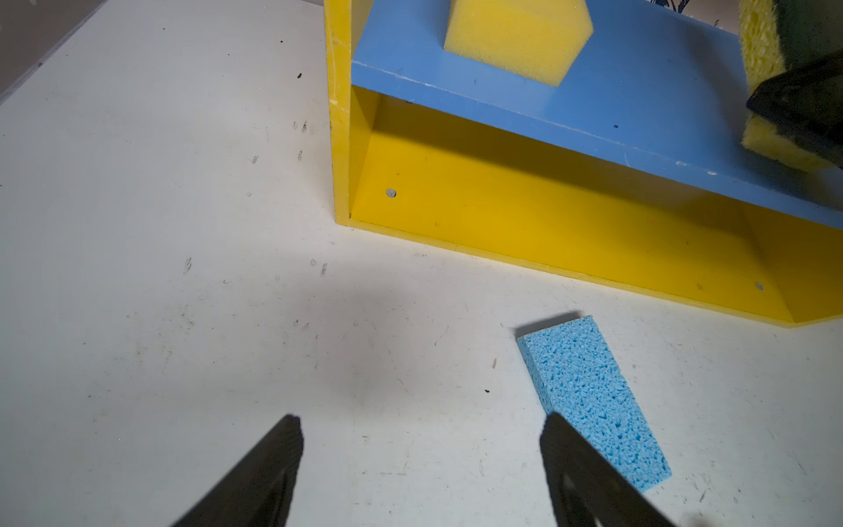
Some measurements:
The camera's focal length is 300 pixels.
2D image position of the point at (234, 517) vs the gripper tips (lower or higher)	lower
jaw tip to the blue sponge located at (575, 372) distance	195 mm
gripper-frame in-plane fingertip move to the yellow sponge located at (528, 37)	57 mm to the right, then 114 mm up
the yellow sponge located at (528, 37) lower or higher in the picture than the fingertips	higher
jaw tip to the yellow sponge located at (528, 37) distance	179 mm
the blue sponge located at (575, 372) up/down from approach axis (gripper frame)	97 mm down
